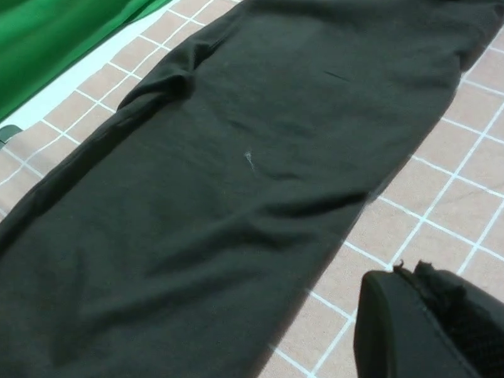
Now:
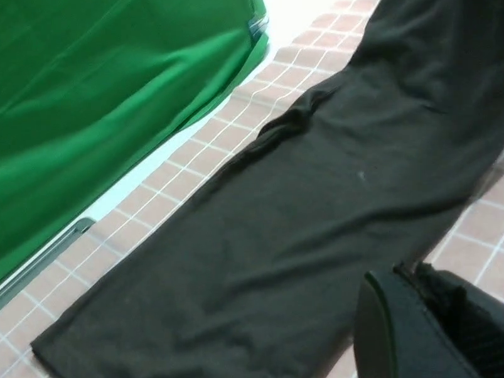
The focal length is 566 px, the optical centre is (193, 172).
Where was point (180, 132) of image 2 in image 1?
[131, 24]
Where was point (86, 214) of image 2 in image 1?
[10, 121]
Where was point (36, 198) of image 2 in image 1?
out of view
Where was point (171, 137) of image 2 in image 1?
[119, 31]
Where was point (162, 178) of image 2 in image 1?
[108, 81]
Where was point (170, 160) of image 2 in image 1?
[119, 59]
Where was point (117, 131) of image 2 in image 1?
[52, 17]
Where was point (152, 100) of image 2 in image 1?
out of view
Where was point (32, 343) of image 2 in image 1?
out of view
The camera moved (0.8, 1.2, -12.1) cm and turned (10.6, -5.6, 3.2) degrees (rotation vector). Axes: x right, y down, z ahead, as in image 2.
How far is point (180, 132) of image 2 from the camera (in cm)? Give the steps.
In image 1: (131, 24)
Lens distortion: small
Corrected for the turn = (131, 24) rotated by (-10.6, 5.6, -3.2) degrees = (183, 134)
Parallax in x = 183 − 180 = 3 px, too small to triangulate
Depth ≈ 78.6 cm
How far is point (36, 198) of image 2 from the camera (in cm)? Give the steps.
In image 1: out of view, so can't triangulate
Depth ≈ 67.0 cm
